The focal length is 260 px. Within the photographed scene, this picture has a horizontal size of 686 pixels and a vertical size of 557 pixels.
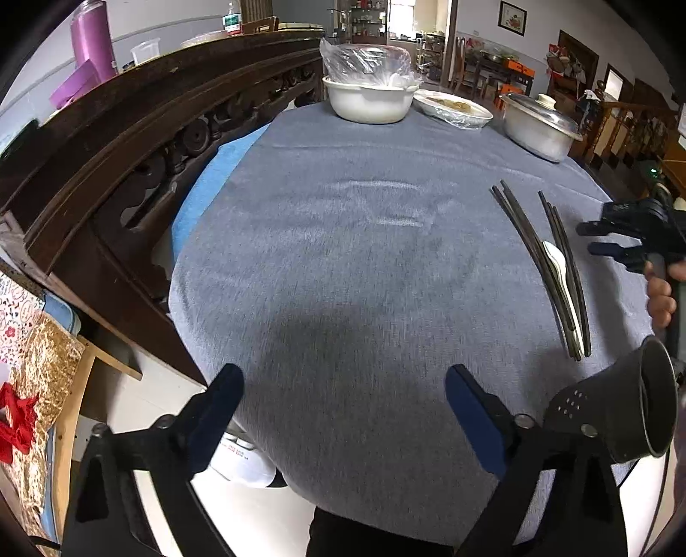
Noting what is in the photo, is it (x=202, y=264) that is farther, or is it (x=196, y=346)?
(x=202, y=264)

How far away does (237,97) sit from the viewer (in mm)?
342

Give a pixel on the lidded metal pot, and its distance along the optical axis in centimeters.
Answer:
(538,127), 34.2 centimeters

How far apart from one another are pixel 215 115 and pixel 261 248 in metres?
0.288

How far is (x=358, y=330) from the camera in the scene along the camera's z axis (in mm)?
194

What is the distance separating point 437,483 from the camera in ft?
0.432

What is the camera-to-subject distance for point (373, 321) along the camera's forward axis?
0.197 meters

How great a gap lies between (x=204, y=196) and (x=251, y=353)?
22.5 centimetres

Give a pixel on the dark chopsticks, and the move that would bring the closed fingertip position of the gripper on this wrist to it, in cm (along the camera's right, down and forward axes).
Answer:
[543, 266], offset (22.1, -6.5, 9.6)

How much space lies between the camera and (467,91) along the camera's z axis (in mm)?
2897

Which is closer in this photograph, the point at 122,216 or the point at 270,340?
the point at 270,340

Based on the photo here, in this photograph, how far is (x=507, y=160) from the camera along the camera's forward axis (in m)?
0.362

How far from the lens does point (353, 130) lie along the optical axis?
390mm

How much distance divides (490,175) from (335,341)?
342 millimetres

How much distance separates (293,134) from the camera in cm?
38.0

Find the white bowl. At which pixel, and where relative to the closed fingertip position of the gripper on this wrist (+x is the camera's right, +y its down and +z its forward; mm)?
(371, 101), offset (50, -366, 231)

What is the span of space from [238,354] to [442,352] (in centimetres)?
15.2

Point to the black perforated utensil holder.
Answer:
(618, 411)

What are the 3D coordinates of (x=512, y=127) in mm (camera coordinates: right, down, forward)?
(375, -367, 403)

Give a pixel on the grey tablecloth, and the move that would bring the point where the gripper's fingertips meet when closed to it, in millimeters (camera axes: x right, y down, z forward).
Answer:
[343,257], offset (1, -67, 100)

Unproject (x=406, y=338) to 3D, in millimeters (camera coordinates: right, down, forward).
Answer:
(47, 33, 189)

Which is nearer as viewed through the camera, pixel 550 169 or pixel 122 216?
pixel 122 216
